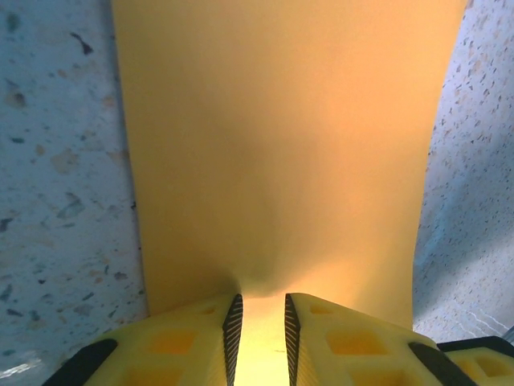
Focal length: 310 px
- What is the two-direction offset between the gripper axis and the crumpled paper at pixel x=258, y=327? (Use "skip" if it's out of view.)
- skip
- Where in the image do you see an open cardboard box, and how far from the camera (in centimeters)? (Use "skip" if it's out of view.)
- skip
